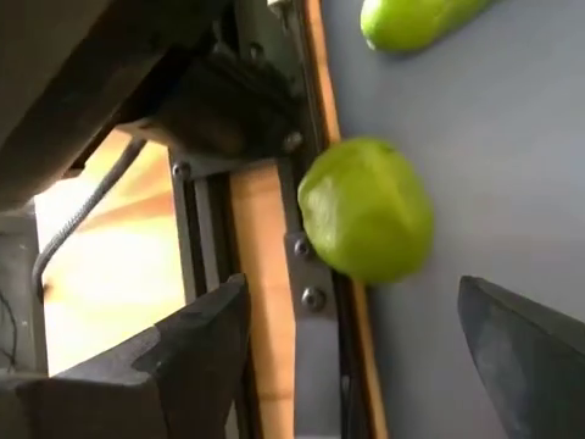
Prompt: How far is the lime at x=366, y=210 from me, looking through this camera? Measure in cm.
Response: 13.2 cm.

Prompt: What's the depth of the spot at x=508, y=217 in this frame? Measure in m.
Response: 0.144 m.

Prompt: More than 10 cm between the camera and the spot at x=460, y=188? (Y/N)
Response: Y.

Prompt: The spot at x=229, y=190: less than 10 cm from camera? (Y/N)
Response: N.

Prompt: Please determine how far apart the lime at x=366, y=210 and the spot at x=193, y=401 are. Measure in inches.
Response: 3.3 in.

